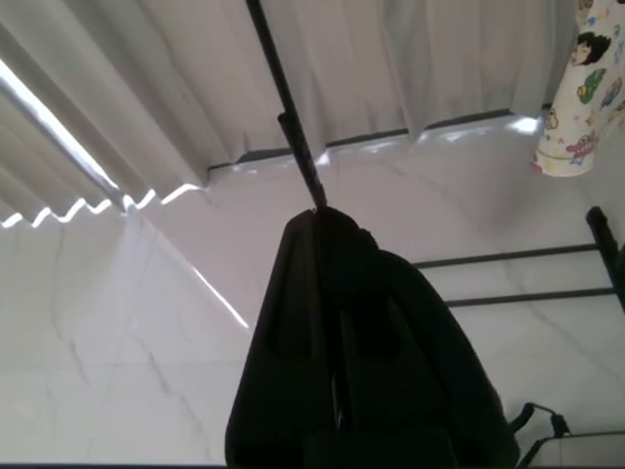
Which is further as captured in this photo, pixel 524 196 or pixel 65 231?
pixel 65 231

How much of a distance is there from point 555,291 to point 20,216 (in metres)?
2.375

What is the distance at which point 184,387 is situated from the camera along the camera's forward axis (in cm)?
138.2

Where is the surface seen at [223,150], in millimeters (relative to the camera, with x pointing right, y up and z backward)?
(-394, 369, -1829)

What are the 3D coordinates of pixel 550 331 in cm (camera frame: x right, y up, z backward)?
(64.5, -26.5, -119.2)

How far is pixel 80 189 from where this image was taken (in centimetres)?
189.6

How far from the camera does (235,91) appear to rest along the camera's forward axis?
62.99 inches

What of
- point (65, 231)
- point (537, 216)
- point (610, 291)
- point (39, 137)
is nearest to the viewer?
point (610, 291)

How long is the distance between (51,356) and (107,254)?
467mm

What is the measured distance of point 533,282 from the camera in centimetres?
127.9

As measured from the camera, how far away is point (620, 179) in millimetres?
1394

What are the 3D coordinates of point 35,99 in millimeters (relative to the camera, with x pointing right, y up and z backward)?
(-1027, 501, -1479)

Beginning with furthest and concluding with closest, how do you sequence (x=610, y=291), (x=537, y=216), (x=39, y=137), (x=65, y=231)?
(x=65, y=231)
(x=39, y=137)
(x=537, y=216)
(x=610, y=291)

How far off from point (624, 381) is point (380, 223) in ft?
2.605

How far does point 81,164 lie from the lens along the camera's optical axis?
1.745 meters

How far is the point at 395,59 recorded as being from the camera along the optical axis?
1472 mm

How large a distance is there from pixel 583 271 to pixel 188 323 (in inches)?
50.22

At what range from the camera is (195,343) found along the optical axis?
4.778ft

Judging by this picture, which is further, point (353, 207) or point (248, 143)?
point (248, 143)

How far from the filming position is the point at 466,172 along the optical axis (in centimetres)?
156.1

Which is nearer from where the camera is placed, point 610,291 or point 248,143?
point 610,291

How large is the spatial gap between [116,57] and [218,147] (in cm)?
54.6

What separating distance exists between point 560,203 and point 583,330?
42.4cm
